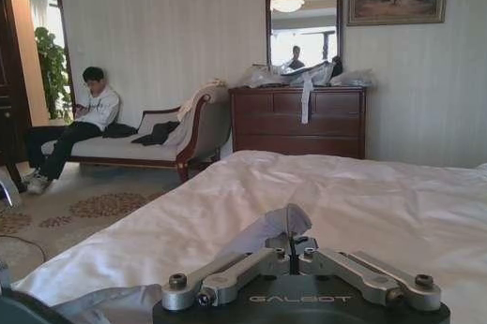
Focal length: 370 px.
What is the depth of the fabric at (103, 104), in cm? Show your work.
Physical span: about 43.0 cm
Edge pixels: (93, 122), (112, 89)
Span in the image = sqrt((112 - 93)^2 + (122 - 89)^2) = 38 px
Depth = focal length * physical span / span in the image = 370 * 43.0 / 38 = 418.7 cm
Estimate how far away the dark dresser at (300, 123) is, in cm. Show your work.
Physical span: about 114.5 cm
Edge pixels: (232, 123), (364, 123)
Span in the image = 364 - 232 = 132 px
Depth = focal length * physical span / span in the image = 370 * 114.5 / 132 = 320.9 cm
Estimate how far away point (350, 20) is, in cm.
328.4
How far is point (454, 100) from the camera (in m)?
3.208
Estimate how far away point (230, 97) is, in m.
3.254
